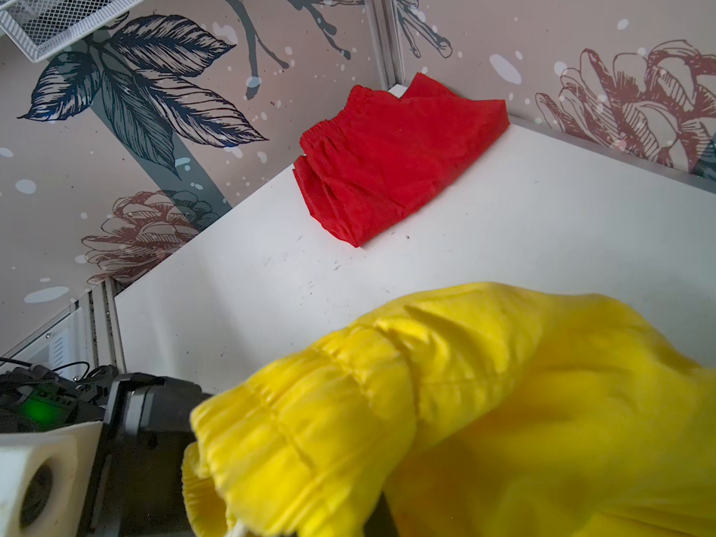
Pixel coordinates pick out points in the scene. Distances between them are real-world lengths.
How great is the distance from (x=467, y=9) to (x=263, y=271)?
520 mm

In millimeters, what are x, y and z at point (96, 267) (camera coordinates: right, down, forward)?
(-509, -3, 606)

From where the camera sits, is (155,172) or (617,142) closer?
(617,142)

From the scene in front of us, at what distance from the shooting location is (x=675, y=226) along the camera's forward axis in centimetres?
38.3

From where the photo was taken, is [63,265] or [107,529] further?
[63,265]

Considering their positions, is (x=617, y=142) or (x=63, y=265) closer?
(x=617, y=142)

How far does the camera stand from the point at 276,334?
0.45 meters

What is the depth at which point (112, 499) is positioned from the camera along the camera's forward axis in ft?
0.48

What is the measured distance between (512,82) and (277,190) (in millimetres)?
442

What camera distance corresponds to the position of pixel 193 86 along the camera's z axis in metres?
0.56

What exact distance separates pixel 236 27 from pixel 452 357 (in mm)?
658

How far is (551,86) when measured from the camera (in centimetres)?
51.6

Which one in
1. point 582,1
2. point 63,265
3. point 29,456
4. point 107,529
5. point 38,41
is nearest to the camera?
point 29,456

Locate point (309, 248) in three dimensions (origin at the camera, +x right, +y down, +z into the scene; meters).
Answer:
(-0.079, -0.029, 0.521)

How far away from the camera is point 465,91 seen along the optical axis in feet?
2.13

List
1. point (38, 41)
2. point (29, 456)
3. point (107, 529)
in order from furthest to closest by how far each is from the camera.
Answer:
point (38, 41), point (107, 529), point (29, 456)

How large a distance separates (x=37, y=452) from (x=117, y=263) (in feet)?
2.11

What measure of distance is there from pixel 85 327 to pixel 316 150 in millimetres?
513

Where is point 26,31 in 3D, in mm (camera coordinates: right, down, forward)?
(-394, -263, 366)

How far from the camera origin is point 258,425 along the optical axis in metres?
0.07

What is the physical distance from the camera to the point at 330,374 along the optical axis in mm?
79

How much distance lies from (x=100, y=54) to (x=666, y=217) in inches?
30.42

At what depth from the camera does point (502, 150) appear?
0.52 m
